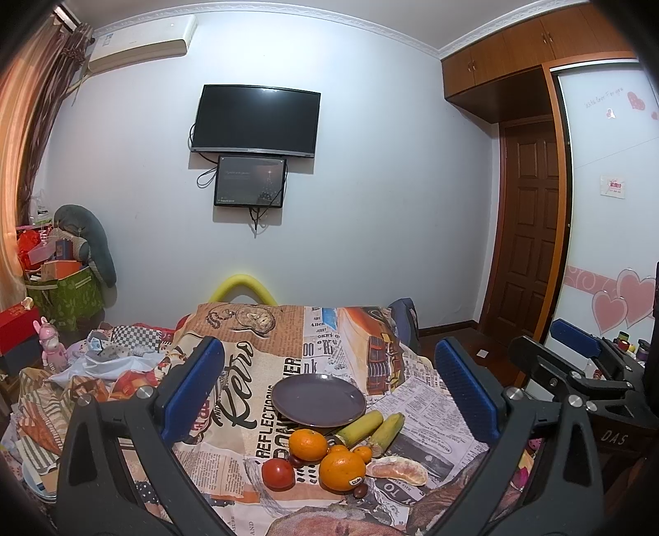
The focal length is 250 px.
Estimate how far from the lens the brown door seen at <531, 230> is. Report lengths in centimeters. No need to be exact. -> 159 cm
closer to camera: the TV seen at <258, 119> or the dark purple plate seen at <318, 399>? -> The dark purple plate
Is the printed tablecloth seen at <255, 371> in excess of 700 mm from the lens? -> No
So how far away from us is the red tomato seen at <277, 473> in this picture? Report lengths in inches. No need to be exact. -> 10 in
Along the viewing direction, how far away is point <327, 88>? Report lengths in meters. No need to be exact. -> 1.38 m
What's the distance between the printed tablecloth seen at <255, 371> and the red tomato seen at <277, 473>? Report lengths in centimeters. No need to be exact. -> 31 cm
